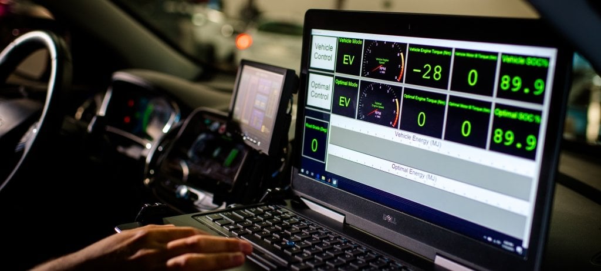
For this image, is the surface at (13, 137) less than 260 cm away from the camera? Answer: yes
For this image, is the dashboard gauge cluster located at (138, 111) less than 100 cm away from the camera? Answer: no
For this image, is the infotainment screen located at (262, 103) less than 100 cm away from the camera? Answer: no
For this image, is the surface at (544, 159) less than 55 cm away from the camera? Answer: no
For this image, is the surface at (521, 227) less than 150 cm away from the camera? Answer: yes
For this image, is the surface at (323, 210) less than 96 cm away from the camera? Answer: no
